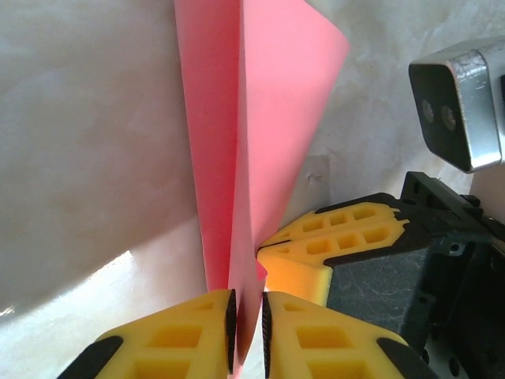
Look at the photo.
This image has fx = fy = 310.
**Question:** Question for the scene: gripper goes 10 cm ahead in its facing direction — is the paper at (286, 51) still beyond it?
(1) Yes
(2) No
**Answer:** (2)

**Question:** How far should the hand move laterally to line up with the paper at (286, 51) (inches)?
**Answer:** right by 0.6 in

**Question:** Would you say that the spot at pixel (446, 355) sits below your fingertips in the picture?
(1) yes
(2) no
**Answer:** (1)

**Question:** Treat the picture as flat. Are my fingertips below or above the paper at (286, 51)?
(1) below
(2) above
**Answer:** (1)

